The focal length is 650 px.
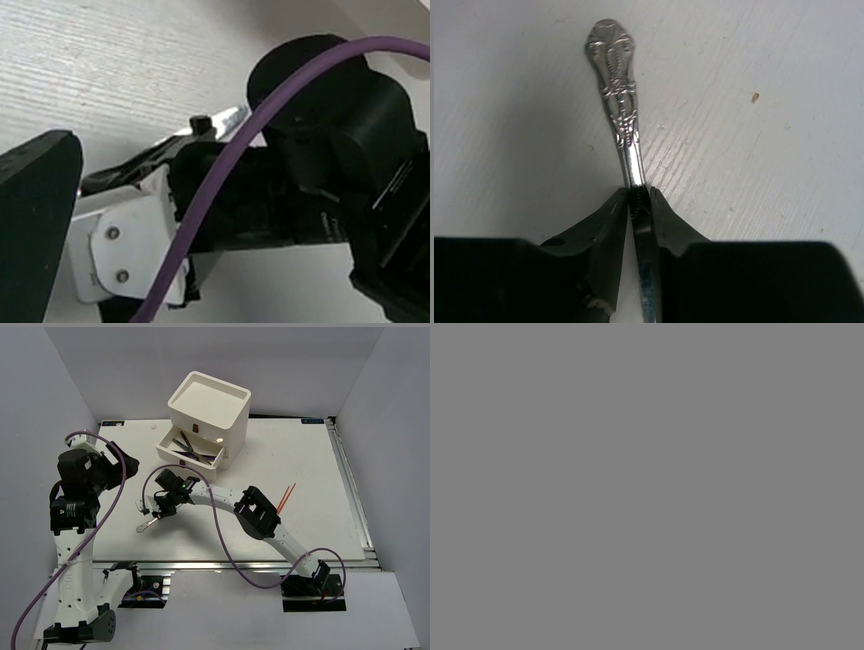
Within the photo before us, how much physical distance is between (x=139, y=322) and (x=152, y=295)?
0.013m

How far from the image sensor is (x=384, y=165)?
11.18 inches

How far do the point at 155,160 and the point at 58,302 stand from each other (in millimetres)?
145

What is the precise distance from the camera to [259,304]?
50.8cm

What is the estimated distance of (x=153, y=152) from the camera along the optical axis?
1.386 feet

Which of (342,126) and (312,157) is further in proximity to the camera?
(312,157)

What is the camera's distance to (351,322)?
0.538 m

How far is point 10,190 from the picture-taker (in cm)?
11.9

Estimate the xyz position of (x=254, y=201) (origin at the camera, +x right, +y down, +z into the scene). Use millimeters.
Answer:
(21, 21, 347)

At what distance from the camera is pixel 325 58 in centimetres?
27.3

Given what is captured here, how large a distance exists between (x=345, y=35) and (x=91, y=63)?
0.219 m

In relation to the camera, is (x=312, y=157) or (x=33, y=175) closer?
(x=33, y=175)

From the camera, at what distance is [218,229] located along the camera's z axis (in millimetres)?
357

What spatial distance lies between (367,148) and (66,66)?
25.9 cm

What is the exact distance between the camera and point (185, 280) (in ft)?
1.160

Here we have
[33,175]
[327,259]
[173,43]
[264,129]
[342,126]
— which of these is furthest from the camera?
[327,259]

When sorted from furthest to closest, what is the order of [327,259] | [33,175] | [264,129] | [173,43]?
1. [327,259]
2. [173,43]
3. [264,129]
4. [33,175]

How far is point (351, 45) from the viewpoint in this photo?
27.8 cm

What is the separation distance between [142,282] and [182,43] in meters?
0.240

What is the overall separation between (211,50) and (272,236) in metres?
0.197

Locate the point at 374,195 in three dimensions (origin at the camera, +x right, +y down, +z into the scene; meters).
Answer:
(0.072, 0.015, 0.291)

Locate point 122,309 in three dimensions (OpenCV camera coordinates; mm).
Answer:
(-40, 64, 300)
